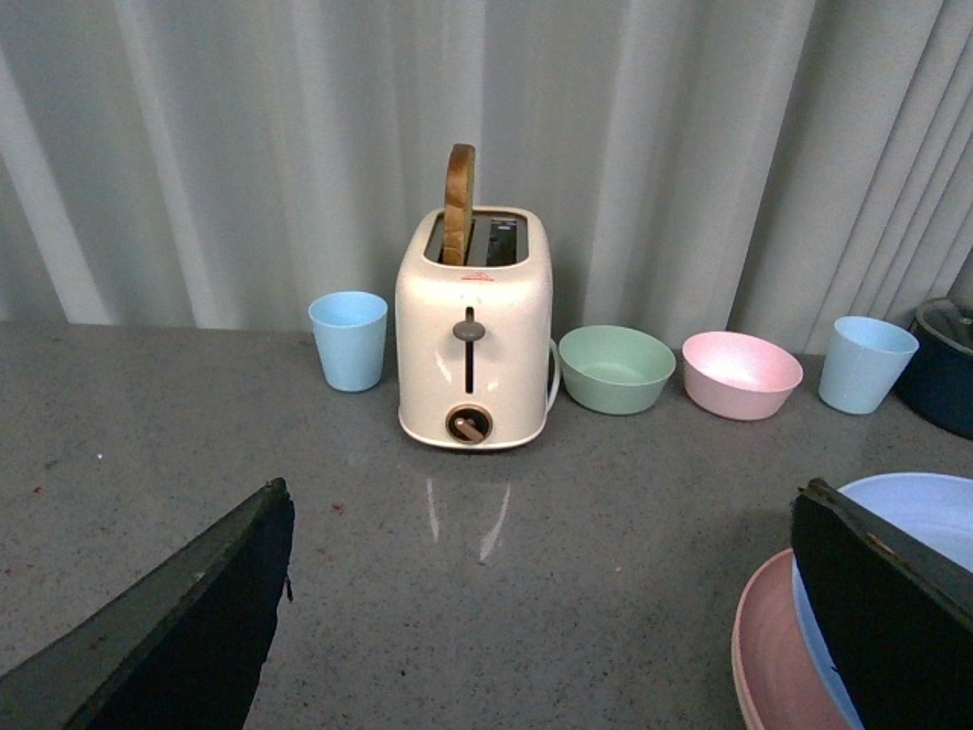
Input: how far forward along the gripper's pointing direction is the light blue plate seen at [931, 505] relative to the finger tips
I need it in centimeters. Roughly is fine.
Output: 21 centimeters
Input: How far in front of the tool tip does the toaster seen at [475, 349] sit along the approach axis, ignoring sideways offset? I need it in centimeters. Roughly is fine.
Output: 34 centimeters
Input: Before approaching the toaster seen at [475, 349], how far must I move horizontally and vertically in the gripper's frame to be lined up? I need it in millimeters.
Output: left: 17 millimeters, down: 149 millimeters
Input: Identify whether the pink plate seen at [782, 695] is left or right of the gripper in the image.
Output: right
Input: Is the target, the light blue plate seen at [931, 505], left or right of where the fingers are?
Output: right
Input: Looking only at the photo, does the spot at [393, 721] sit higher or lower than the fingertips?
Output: lower
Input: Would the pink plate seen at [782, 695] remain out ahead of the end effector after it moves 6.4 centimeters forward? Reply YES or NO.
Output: YES
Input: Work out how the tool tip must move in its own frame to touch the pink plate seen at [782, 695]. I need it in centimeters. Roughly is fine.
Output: right: 16 centimeters, down: 27 centimeters, forward: 13 centimeters
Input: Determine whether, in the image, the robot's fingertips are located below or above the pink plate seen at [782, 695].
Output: above
